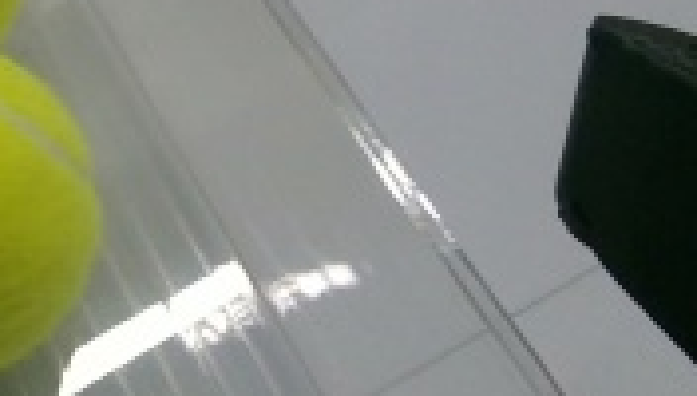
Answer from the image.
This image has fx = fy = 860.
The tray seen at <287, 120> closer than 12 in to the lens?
Yes.
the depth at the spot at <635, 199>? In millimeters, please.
About 98 mm.
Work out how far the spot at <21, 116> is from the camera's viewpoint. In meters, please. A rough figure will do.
I'd estimate 0.15 m.
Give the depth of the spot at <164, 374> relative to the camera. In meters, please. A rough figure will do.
I'd estimate 0.19 m.
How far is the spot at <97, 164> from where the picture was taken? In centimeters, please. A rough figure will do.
Around 21 cm.
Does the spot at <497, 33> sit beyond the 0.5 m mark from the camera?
No.
